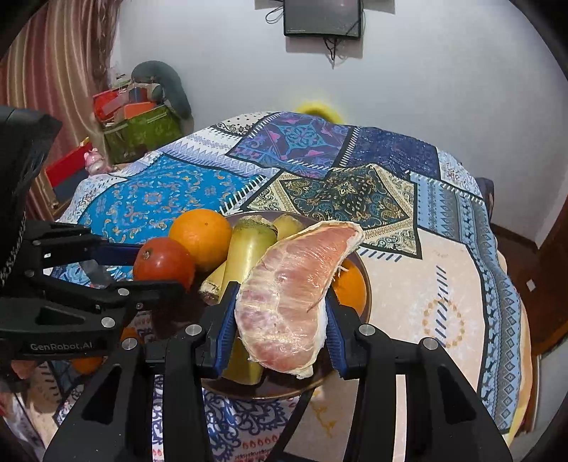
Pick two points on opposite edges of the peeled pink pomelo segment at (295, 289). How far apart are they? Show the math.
True span ≈ 3.8 cm
Edges: (250, 272), (324, 300)
Span in pixels = sqrt((324 - 250)^2 + (300 - 272)^2) = 79 px
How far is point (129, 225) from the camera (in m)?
0.255
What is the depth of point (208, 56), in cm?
99.4
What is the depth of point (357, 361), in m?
0.060
